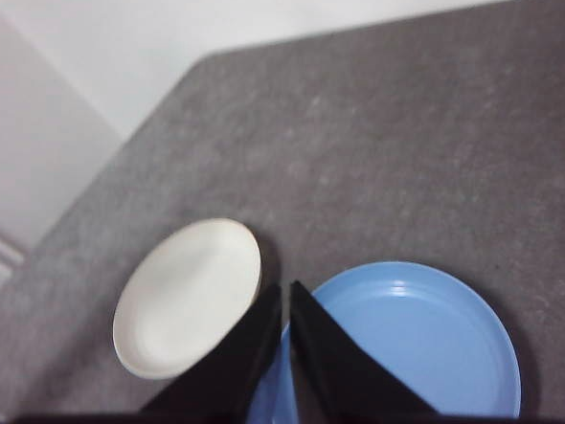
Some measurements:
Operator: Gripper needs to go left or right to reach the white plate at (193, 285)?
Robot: That's left.
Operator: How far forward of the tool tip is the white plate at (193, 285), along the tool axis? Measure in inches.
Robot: Around 13.8 in forward.
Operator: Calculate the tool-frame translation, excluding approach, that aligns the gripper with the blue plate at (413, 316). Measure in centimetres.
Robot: To line the gripper up with the blue plate at (413, 316) in its own frame, it should move 11.5 cm to the right and 17.0 cm down.
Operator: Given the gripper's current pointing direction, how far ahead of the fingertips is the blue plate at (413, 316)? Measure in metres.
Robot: That'd be 0.215 m.
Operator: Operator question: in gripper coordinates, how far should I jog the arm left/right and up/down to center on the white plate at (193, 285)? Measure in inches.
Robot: It's 4.3 in to the left and 8.9 in down.
